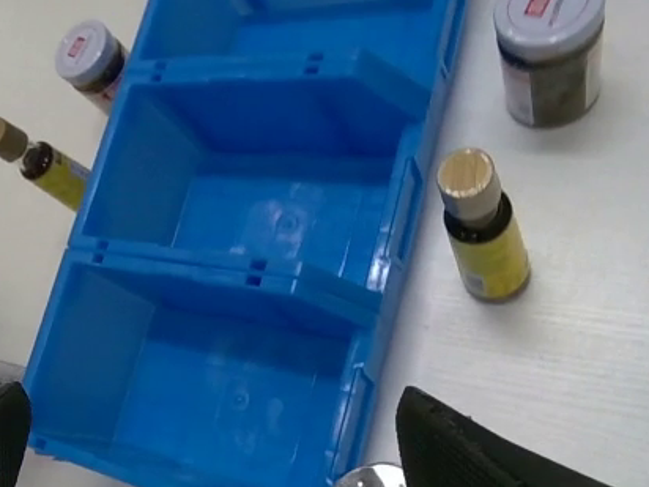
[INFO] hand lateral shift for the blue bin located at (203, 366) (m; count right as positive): -0.024
